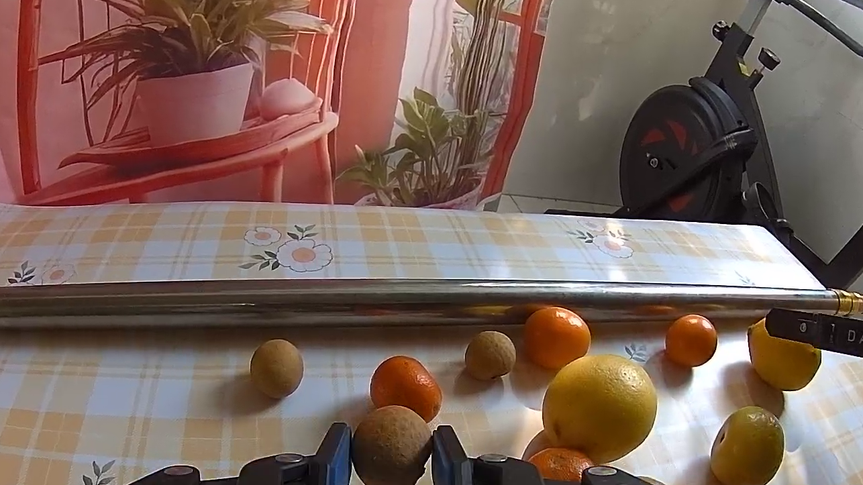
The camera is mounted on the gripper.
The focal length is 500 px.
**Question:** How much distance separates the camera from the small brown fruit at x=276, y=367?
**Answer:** 9.5 inches

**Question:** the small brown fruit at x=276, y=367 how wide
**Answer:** 1.1 inches

